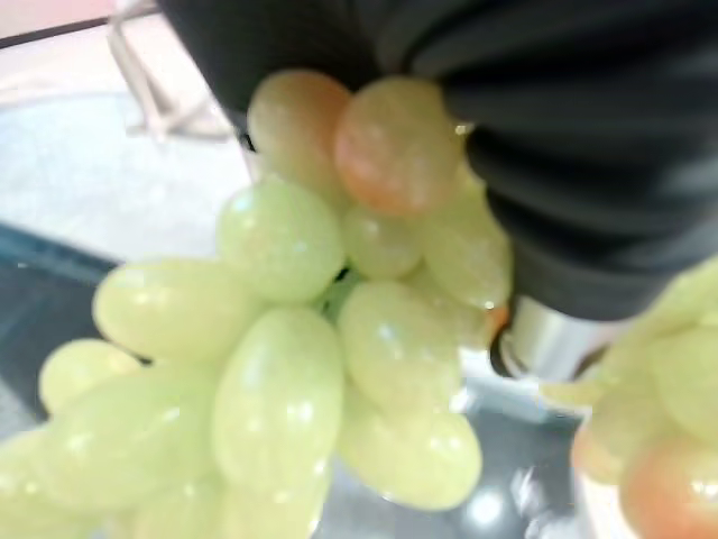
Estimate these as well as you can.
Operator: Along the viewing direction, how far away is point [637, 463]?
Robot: The camera is 8.5 centimeters from point [637, 463].
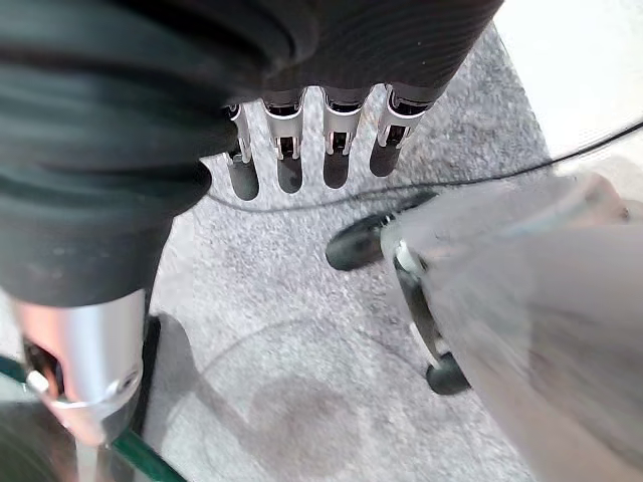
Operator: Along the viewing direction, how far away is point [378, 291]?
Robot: The camera is 54.7 centimeters from point [378, 291].
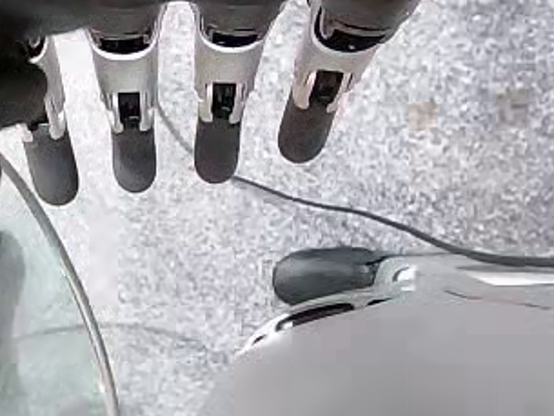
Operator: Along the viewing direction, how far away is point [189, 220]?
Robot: The camera is 58.9 centimeters from point [189, 220].
